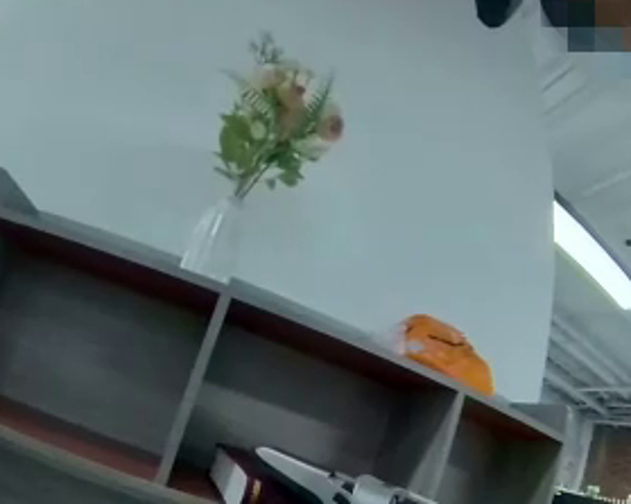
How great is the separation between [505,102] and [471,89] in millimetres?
132

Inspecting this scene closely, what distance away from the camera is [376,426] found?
0.48 metres

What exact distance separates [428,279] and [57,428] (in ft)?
2.03

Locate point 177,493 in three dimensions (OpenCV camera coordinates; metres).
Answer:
(-0.128, 0.227, 0.250)

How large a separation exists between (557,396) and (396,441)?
172.38 inches

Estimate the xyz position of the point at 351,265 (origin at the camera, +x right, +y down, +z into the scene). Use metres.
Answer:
(0.058, 0.021, 0.569)

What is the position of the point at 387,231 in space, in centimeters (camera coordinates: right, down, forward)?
(12.5, -3.7, 62.2)

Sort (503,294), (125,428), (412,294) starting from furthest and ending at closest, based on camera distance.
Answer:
(503,294), (412,294), (125,428)

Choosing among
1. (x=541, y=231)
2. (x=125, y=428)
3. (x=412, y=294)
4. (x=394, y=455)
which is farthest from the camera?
(x=541, y=231)

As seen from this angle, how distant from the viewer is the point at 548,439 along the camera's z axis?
469 mm

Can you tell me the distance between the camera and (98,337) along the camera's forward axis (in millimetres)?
384

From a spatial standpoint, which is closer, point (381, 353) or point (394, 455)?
point (381, 353)

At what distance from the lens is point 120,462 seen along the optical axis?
0.26m

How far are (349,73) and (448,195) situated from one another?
32.3 centimetres

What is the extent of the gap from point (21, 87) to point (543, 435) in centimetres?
108.1

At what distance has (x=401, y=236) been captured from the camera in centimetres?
63.0

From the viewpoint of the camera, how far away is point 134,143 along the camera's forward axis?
0.53m

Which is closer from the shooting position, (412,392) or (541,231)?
(412,392)

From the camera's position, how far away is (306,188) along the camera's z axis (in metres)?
0.59

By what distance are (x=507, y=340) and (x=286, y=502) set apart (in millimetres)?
584

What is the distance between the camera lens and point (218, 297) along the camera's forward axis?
1.156 feet

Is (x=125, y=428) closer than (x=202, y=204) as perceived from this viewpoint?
Yes

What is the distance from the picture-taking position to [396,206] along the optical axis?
2.136 feet
